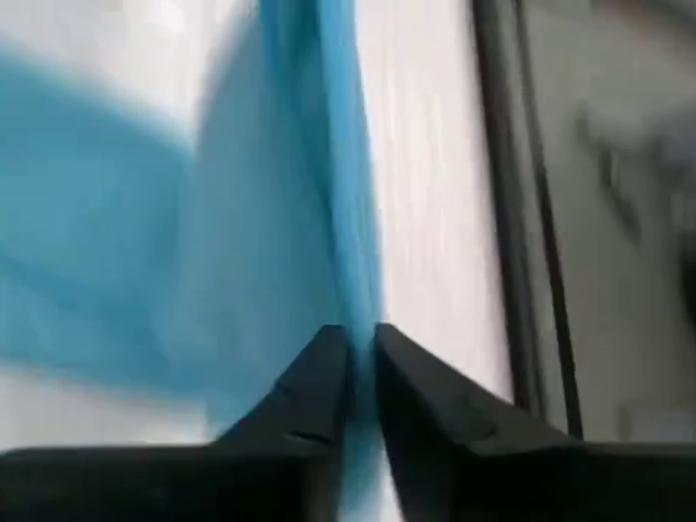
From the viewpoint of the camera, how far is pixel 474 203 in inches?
16.92

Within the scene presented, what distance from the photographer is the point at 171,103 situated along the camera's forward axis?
304mm

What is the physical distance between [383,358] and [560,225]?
447mm

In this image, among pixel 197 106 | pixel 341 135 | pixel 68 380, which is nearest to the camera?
pixel 341 135

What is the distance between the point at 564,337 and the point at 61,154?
43.5 cm

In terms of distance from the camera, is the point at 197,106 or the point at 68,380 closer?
the point at 68,380

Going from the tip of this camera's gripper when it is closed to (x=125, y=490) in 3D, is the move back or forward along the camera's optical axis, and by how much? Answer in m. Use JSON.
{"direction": "back", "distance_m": 0.075}

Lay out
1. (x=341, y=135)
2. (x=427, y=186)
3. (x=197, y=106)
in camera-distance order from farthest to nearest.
1. (x=427, y=186)
2. (x=197, y=106)
3. (x=341, y=135)

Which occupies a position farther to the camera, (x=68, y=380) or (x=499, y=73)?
(x=499, y=73)

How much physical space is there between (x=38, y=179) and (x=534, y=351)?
39.5 cm

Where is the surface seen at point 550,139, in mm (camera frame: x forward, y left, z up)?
(505, -209, 126)

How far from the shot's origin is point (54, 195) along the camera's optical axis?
25.7 cm

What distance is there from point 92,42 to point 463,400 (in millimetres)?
322

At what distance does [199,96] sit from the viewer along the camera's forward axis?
316mm

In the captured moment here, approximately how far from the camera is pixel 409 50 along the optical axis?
0.42 metres

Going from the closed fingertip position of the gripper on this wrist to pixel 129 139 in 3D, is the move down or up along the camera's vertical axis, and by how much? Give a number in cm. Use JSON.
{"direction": "up", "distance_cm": 9.5}

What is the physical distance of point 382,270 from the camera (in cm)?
36.3

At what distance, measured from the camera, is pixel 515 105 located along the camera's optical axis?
1.587 ft

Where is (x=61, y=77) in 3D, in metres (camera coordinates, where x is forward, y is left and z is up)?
(0.271, 0.174, 0.112)

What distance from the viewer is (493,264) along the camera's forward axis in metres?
0.43

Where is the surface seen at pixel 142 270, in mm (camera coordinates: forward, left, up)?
(275, 124, -6)

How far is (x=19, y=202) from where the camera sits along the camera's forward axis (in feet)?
0.81

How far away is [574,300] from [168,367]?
38.3cm

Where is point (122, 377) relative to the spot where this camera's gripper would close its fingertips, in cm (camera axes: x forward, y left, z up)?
(14.8, 13.0, -4.8)

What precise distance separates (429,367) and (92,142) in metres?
0.27

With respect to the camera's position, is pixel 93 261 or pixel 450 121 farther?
pixel 450 121

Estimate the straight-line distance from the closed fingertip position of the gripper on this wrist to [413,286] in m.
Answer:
0.27
